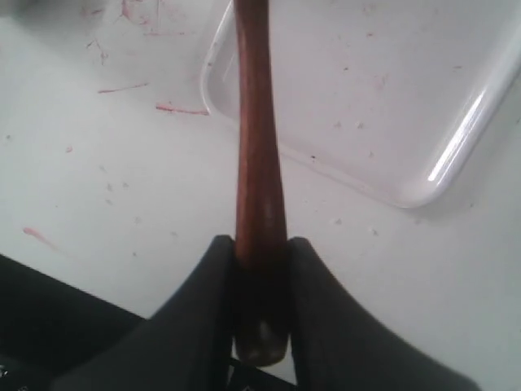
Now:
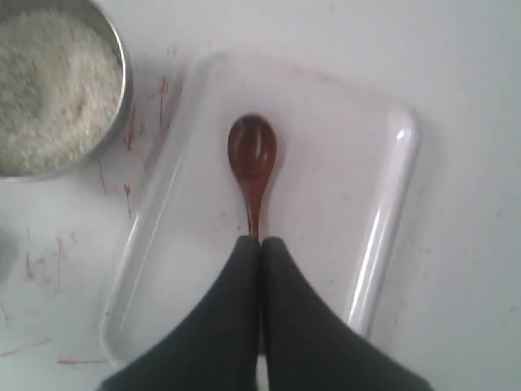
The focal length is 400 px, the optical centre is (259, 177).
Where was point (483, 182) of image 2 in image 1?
out of view
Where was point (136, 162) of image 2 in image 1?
out of view
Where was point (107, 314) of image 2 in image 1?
[206, 66]
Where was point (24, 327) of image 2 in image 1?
[122, 67]
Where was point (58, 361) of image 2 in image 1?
[156, 106]
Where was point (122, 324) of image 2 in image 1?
[222, 79]
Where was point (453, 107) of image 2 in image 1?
out of view
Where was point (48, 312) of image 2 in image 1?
[146, 55]
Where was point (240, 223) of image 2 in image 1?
out of view
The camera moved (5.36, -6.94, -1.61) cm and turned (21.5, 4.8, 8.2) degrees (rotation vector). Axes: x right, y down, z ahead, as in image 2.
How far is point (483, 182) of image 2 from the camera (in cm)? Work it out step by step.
Same point in image 1: out of view, so can't triangulate
Depth ≈ 35.1 cm
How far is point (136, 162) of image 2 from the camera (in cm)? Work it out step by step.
Same point in image 1: out of view, so can't triangulate
Depth ≈ 35.5 cm
